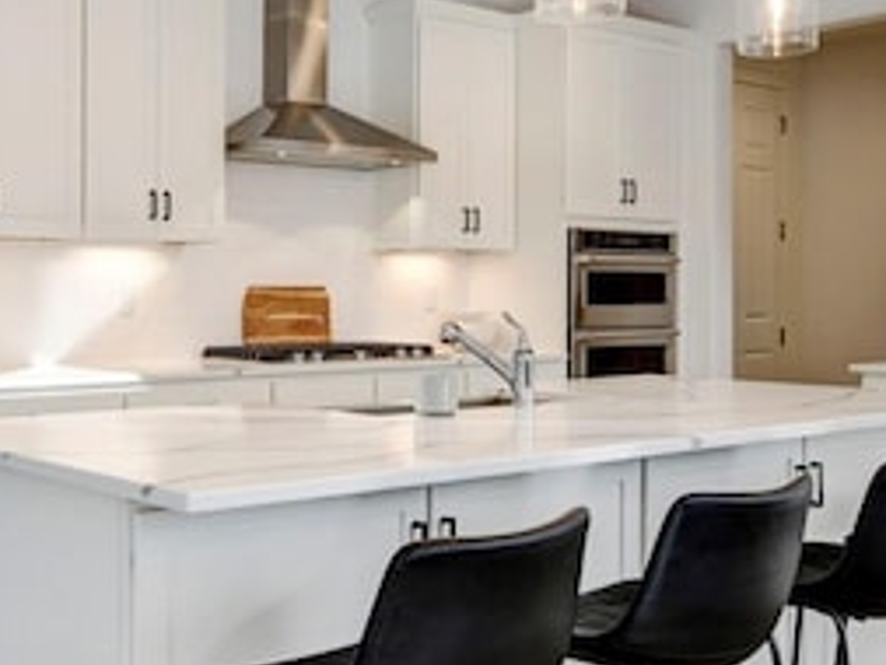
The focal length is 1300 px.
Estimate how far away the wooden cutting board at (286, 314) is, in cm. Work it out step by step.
Endpoints: (240, 314), (332, 314)
Real span ~ 40.3 cm
Span in the image = 332 - 240 = 92 px
Distance = focal length * real span / span in the image = 1300 * 40.3 / 92 = 569.5 cm
